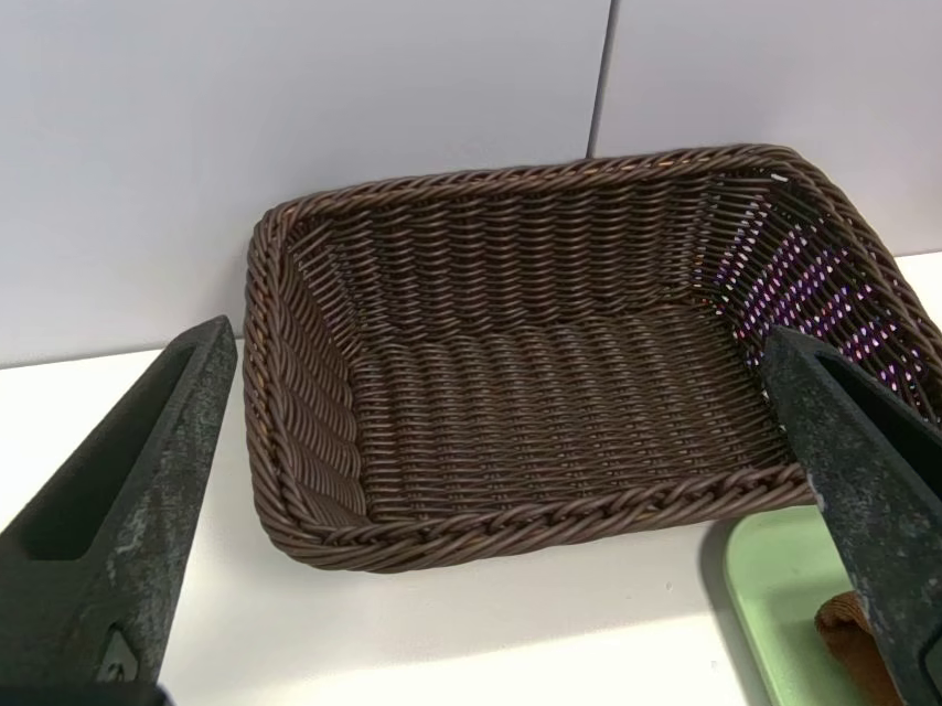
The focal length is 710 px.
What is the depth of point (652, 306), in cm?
43.4
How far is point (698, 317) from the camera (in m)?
0.429
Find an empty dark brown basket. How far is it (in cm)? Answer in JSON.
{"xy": [510, 521], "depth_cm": 26.2}
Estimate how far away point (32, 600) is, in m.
0.068
